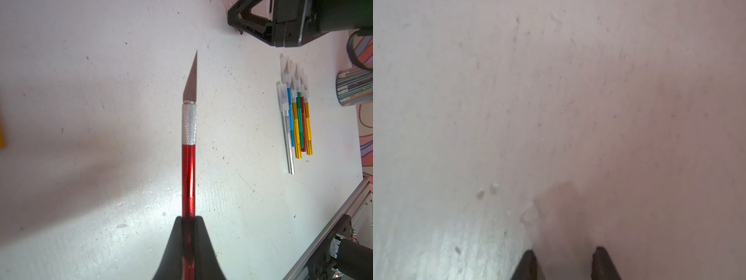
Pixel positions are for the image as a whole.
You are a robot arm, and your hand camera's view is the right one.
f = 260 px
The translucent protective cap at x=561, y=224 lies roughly 0.012 m from the fingertips.
